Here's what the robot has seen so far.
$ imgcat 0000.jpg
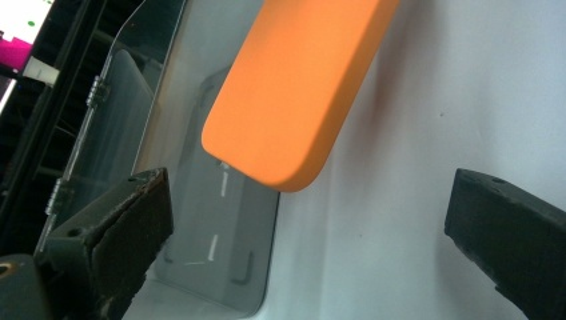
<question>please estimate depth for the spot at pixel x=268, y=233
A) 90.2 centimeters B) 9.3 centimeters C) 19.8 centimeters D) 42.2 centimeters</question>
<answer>C) 19.8 centimeters</answer>
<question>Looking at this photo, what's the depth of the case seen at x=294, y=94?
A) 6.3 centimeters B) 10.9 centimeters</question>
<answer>B) 10.9 centimeters</answer>
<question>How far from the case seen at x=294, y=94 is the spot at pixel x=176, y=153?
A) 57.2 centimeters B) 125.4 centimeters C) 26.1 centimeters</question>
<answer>C) 26.1 centimeters</answer>
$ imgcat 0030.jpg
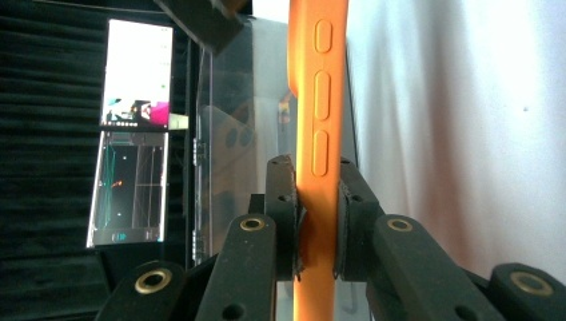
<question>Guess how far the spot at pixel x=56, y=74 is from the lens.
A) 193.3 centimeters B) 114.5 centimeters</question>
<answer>A) 193.3 centimeters</answer>
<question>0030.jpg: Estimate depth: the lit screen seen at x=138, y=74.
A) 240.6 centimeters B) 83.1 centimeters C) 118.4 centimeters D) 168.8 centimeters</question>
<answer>D) 168.8 centimeters</answer>
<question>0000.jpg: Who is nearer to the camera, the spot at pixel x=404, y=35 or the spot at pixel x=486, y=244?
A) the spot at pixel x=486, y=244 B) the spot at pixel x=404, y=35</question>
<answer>A) the spot at pixel x=486, y=244</answer>
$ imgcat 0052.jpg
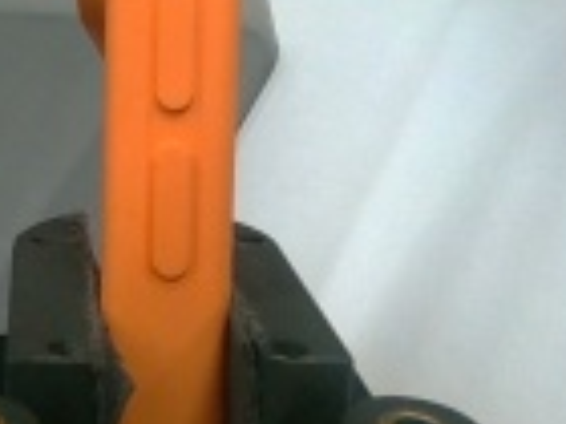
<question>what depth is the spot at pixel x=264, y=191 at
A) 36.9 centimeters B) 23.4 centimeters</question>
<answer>B) 23.4 centimeters</answer>
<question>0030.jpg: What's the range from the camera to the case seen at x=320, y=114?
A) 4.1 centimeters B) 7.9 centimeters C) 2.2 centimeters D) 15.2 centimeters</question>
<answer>B) 7.9 centimeters</answer>
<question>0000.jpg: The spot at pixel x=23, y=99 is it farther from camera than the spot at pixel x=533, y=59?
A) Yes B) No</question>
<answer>A) Yes</answer>
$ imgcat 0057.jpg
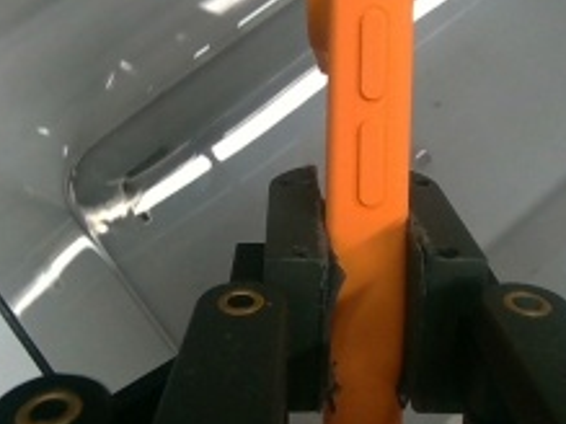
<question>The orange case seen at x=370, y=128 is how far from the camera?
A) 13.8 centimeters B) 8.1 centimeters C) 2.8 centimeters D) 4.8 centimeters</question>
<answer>B) 8.1 centimeters</answer>
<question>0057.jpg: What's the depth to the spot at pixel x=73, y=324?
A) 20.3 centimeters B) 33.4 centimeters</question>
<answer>A) 20.3 centimeters</answer>
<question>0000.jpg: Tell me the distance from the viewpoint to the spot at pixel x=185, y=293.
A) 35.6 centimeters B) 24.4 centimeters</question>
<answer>B) 24.4 centimeters</answer>
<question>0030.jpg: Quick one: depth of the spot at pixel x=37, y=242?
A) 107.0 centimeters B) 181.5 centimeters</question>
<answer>B) 181.5 centimeters</answer>
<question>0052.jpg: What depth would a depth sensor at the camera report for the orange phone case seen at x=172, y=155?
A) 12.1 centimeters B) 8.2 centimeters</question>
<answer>B) 8.2 centimeters</answer>
